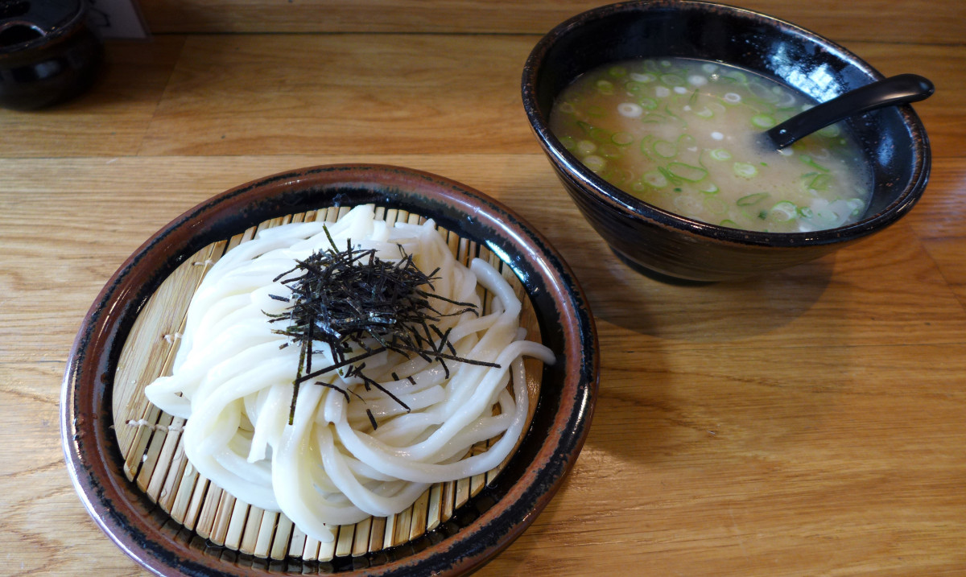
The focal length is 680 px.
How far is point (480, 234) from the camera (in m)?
0.343
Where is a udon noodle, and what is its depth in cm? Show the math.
Position in the image: (333, 420)
Opposite edges: (148, 393), (551, 362)
Size in pixels = √((551 - 148)² + (393 - 362)²) = 404 px
True size ≈ 16.6 cm
Depth = focal length × true size / size in pixels = 680 × 16.6 / 404 = 27.9 cm
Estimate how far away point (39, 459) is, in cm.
29.8
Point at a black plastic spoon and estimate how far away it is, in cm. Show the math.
Position in the image: (852, 107)
Opposite edges: (765, 138), (927, 80)
Size in pixels = √((927 - 765)² + (138 - 80)²) = 172 px
True size ≈ 8.2 cm
Depth = focal length × true size / size in pixels = 680 × 8.2 / 172 = 32.4 cm
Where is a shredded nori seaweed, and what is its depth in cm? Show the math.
Position in the image: (363, 315)
Opposite edges: (270, 295), (498, 364)
Size in pixels = √((498 - 270)² + (364 - 295)²) = 238 px
True size ≈ 9.9 cm
Depth = focal length × true size / size in pixels = 680 × 9.9 / 238 = 28.3 cm
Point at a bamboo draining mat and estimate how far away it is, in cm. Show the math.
Position in the image: (220, 505)
Opposite edges: (113, 413), (525, 430)
Size in pixels = √((525 - 113)² + (430 - 413)²) = 412 px
True size ≈ 16.2 cm
Depth = focal length × true size / size in pixels = 680 × 16.2 / 412 = 26.7 cm
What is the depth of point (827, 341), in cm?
35.7
